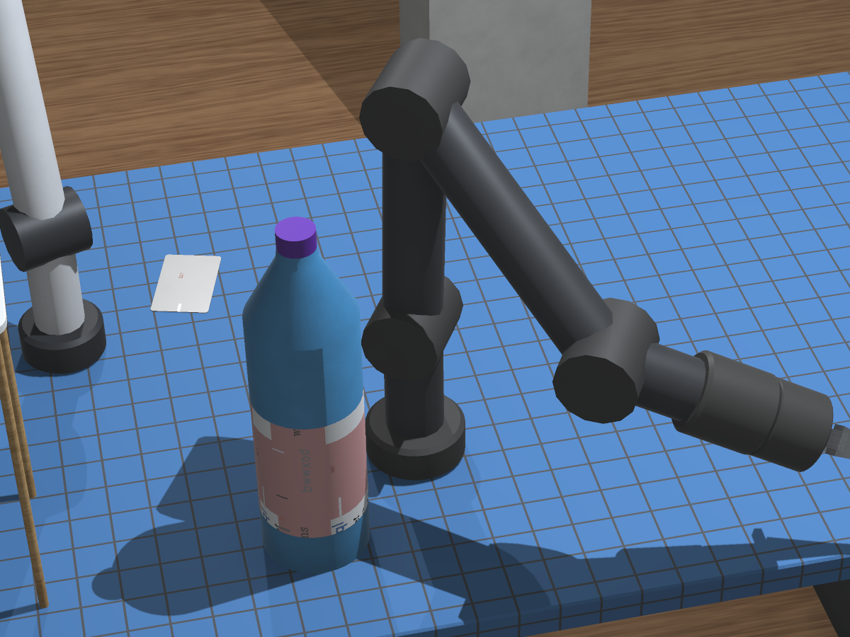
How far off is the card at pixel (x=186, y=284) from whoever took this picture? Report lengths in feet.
6.5 feet
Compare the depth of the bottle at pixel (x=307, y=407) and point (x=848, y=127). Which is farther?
point (x=848, y=127)
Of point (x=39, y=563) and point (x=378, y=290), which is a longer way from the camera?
point (x=378, y=290)
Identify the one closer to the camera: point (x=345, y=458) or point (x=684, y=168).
point (x=345, y=458)
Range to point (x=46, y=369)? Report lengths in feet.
6.2 feet
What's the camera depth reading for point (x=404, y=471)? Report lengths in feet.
5.8 feet
